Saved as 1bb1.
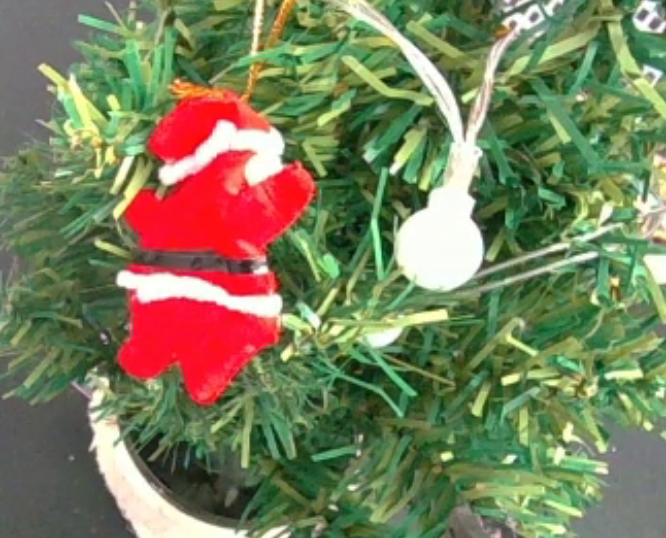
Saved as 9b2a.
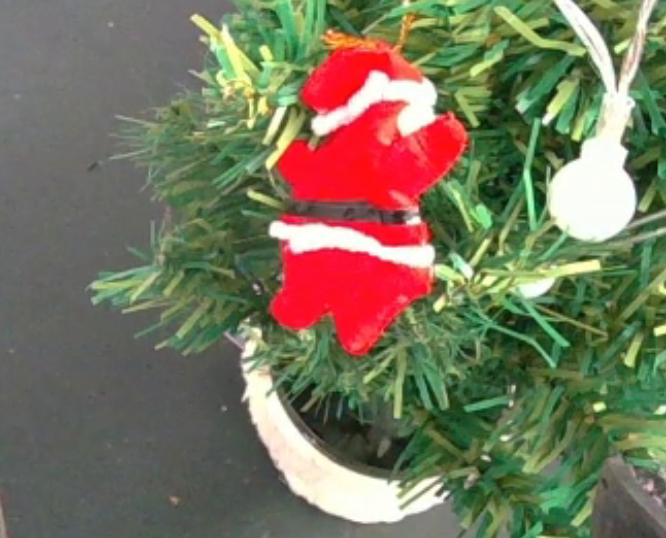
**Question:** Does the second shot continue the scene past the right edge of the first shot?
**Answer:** No.

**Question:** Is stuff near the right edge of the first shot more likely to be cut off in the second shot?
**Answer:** Yes.

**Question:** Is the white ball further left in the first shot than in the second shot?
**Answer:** Yes.

